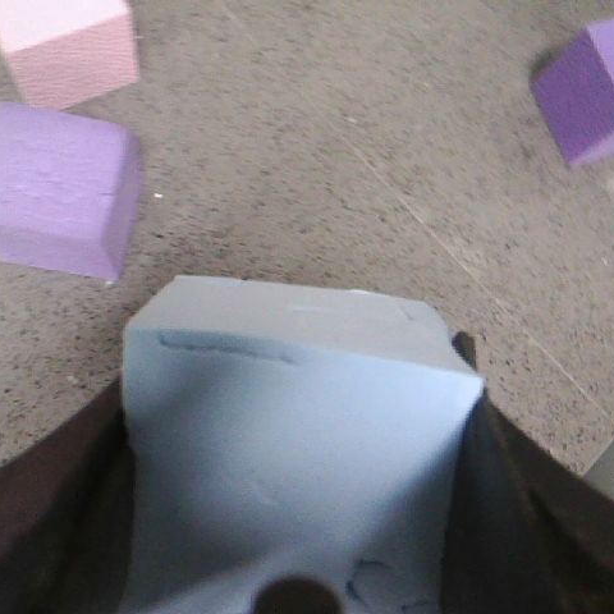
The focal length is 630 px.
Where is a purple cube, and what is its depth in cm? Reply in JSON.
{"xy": [54, 188], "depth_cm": 27.3}
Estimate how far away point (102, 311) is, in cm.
32.0
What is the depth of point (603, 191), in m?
0.384
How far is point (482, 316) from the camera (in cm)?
35.1
